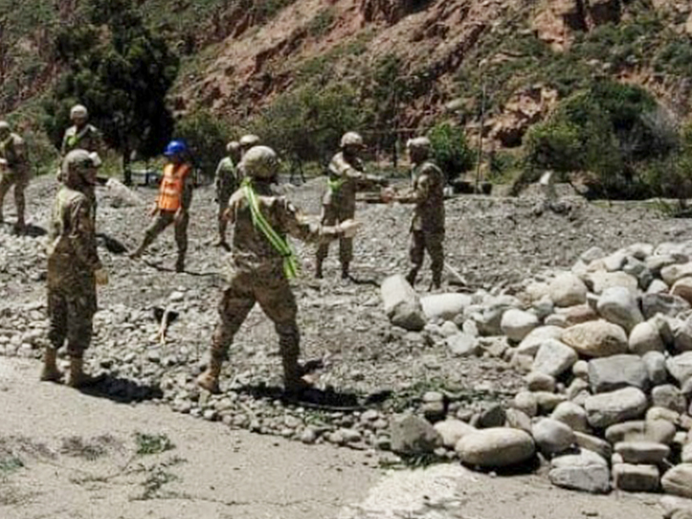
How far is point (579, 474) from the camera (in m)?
5.86
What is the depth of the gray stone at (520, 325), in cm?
781.2
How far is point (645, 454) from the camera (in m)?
6.00
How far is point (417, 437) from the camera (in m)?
6.28
